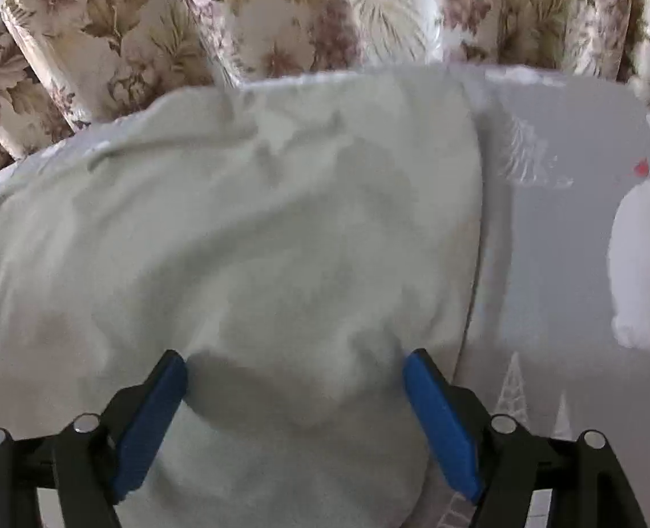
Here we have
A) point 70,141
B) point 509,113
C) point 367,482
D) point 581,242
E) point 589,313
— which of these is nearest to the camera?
point 367,482

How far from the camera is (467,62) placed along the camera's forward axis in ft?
0.933

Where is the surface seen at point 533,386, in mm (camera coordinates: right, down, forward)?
(85, 49, 118)

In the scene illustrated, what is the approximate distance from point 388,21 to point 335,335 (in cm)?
35.0

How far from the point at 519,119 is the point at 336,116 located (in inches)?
5.61

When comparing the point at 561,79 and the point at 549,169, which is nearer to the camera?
the point at 549,169

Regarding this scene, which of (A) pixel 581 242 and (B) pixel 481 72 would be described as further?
(B) pixel 481 72

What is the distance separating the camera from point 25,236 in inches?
6.35

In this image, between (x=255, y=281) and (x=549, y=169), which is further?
(x=549, y=169)

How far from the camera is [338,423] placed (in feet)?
0.353

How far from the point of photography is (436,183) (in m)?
0.155

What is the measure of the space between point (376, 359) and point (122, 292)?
0.103m

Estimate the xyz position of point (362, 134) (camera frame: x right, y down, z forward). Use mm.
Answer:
(20, -65, 168)

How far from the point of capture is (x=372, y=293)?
0.130 metres

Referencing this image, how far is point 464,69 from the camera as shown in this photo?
0.265m

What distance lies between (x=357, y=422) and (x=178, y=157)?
15.0cm

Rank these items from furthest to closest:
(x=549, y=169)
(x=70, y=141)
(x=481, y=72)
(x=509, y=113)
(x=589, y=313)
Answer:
(x=70, y=141) > (x=481, y=72) > (x=509, y=113) > (x=549, y=169) > (x=589, y=313)

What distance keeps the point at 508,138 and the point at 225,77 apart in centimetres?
35.0

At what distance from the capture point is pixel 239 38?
12.86 inches

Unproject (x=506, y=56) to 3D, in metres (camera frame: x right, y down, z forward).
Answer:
(0.239, -0.261, 0.348)

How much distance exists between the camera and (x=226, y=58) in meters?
0.353

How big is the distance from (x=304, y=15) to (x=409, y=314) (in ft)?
1.225

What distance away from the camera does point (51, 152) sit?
38.5 cm
